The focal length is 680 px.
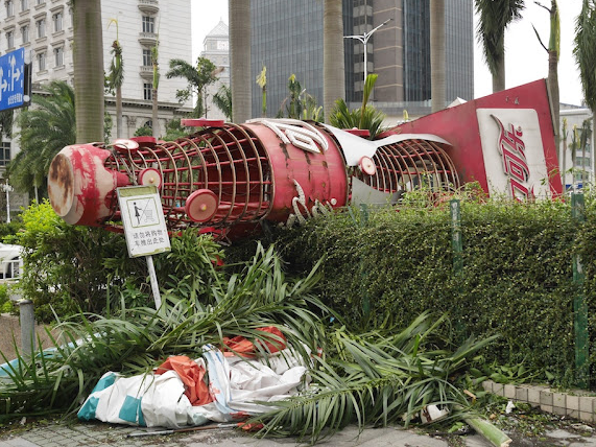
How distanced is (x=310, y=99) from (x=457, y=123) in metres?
47.5

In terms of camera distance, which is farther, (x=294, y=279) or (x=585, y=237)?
(x=294, y=279)

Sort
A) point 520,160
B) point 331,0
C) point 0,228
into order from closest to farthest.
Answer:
point 520,160, point 331,0, point 0,228

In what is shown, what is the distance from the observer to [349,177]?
943 cm

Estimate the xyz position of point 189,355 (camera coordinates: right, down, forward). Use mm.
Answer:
(-1029, 1253, 6498)

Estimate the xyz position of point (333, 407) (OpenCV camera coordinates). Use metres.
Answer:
(0.30, 1.54, 5.71)

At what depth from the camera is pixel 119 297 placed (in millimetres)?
8029

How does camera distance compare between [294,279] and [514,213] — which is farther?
[294,279]

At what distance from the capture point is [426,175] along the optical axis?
10.4 m

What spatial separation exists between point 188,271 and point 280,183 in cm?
163

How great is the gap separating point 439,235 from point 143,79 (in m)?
65.0

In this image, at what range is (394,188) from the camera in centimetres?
1005

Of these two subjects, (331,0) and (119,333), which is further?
(331,0)

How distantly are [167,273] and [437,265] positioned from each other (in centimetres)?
317

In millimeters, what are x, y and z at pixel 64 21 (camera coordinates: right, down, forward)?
(-22248, -19228, 65317)

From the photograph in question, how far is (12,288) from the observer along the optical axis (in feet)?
30.2

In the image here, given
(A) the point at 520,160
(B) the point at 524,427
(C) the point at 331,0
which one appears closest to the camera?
(B) the point at 524,427

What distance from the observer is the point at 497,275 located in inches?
255

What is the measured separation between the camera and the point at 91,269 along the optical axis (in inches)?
328

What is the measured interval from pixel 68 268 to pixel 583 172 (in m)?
5.95

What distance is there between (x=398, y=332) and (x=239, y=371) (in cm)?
185

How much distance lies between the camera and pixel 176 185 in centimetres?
809

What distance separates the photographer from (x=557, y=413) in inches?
232
